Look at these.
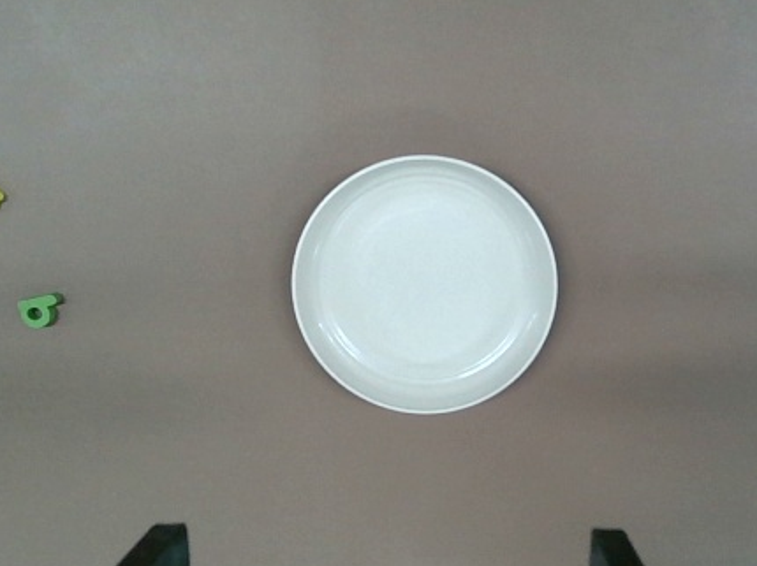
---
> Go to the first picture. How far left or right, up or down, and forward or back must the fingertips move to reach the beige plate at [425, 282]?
0.2 cm to the right, then 2.8 cm up, then 37.1 cm forward
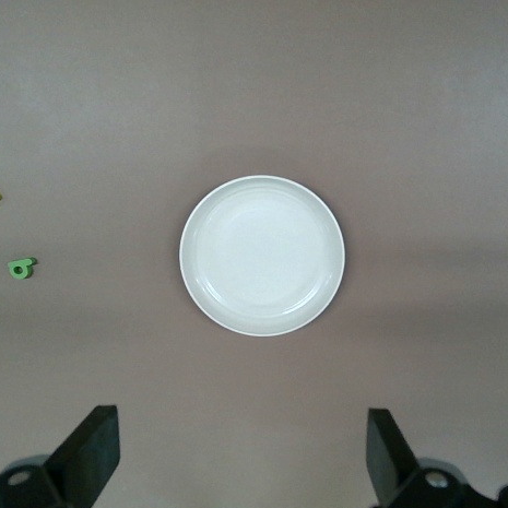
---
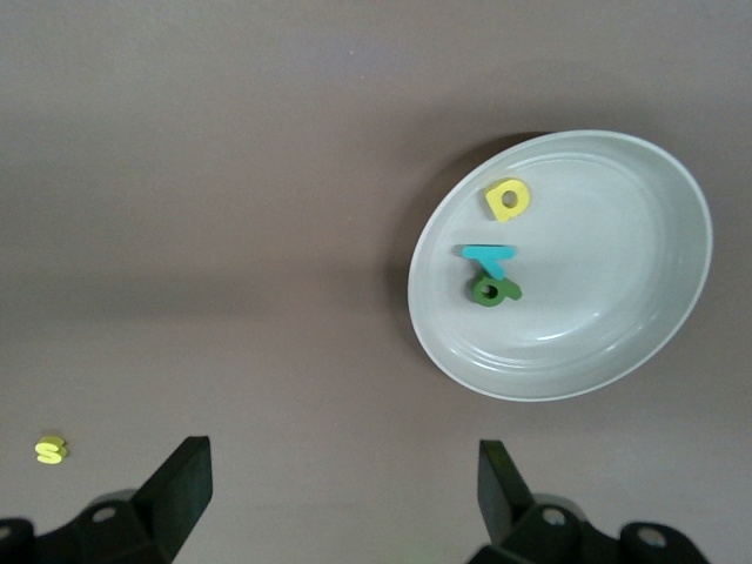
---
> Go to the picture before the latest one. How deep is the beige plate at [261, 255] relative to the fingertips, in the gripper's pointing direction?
37.0 cm
